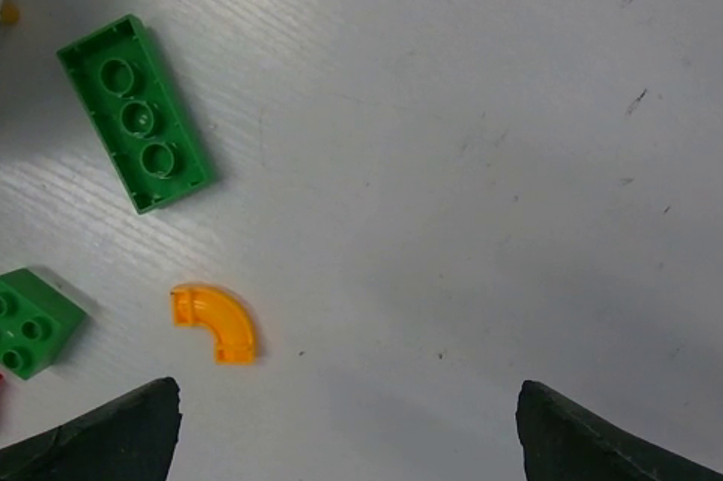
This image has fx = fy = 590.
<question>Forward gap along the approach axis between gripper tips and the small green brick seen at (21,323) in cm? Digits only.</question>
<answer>6.4</answer>
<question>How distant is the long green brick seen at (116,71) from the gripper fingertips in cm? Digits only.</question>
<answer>15.7</answer>
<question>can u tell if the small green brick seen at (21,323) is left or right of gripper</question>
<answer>left</answer>
